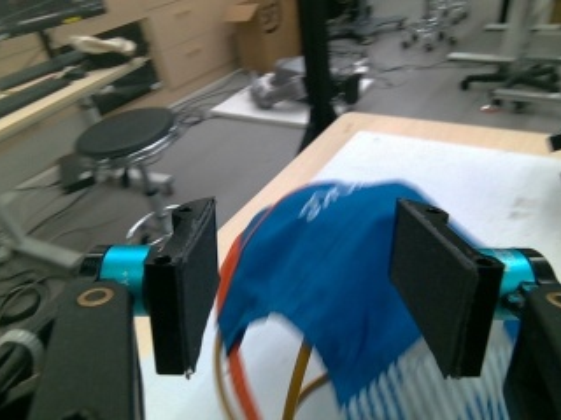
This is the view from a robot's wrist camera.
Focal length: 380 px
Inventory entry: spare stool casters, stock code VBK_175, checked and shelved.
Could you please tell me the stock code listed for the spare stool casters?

The stock code listed is VBK_175.

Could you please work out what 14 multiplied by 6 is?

14 multiplied by 6 is 84.

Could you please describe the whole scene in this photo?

A black two-fingered gripper is held above a light wooden table, where a blue fabric-like item with white markings lies on a white surface, with orange and brown strips beside it. Behind the table is a room with a grey floor, a round black stool, a cardboard box, cables and other equipment.

Compute the depth of the point at 251,172 in camera coordinates. (in m)

1.85

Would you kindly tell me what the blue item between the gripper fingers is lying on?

The blue item is lying on the white surface on top of the table.

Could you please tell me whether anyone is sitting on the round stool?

No, nobody is.

